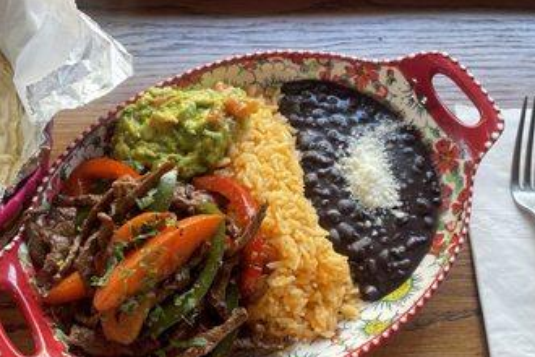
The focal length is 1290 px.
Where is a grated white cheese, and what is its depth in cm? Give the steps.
Location: (370, 172)
Endpoints: (360, 135), (380, 208)
Size in the image = sqrt((380 - 360)^2 + (208 - 135)^2) = 76 px
True size ≈ 4.3 cm
Distance = focal length * true size / size in the image = 1290 * 4.3 / 76 = 73.0 cm
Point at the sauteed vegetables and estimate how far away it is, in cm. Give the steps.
Location: (153, 268)
Endpoints: (33, 213), (282, 343)
Size in the image = sqrt((282 - 33)^2 + (343 - 213)^2) = 281 px
True size ≈ 15.0 cm
Distance = focal length * true size / size in the image = 1290 * 15.0 / 281 = 68.9 cm
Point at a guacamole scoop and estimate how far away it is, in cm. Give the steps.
Location: (182, 127)
Endpoints: (114, 141), (255, 109)
Size in the image = sqrt((255 - 114)^2 + (141 - 109)^2) = 145 px
True size ≈ 8.2 cm
Distance = focal length * true size / size in the image = 1290 * 8.2 / 145 = 73.0 cm
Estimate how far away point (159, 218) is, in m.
0.68
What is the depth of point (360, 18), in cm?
83.7
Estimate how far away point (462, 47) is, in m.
0.82
